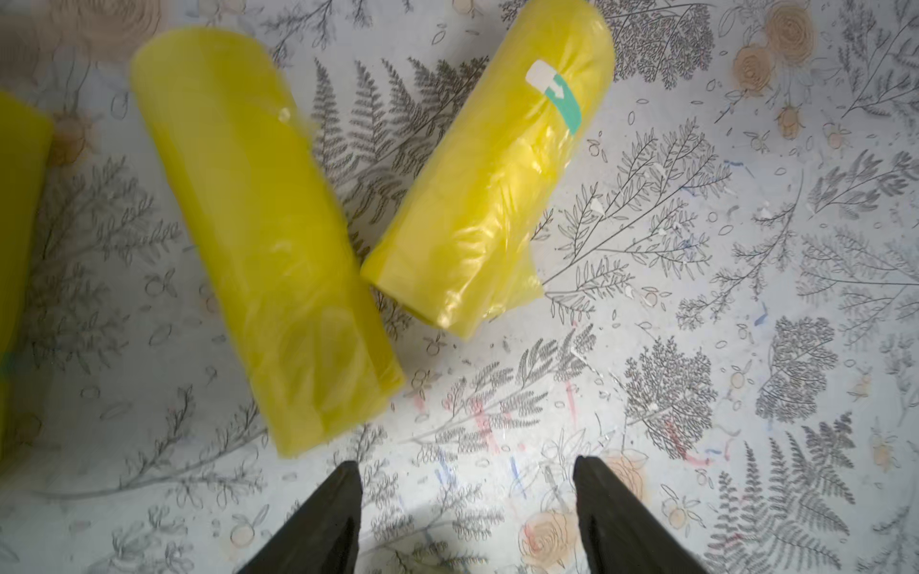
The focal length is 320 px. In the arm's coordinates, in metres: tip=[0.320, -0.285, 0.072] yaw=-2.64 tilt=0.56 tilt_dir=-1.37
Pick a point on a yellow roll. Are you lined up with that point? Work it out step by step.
Yellow roll: pixel (215, 102)
Where the gripper would land: (441, 409)
Offset right in the image ≈ -0.077 m
Offset up in the image ≈ 0.106 m
Image right, in the arm's axes = (cos(yaw), sin(yaw)) = (cos(-2.64), sin(-2.64)) = (-0.877, -0.481)
Image up, in the arm's axes = (-sin(yaw), cos(yaw)) = (0.481, -0.877)
Move = offset right · image right + offset up · image up = -0.077 · (-0.877, -0.481) + 0.106 · (0.481, -0.877) = (0.119, -0.056) m
New position = tip + move = (0.320, -0.285) + (0.119, -0.056) = (0.439, -0.341) m
Distance to move = √(0.119² + (-0.056)²) = 0.132 m
Lined up (within 0.02 m)? 0.132 ≥ 0.02, so no
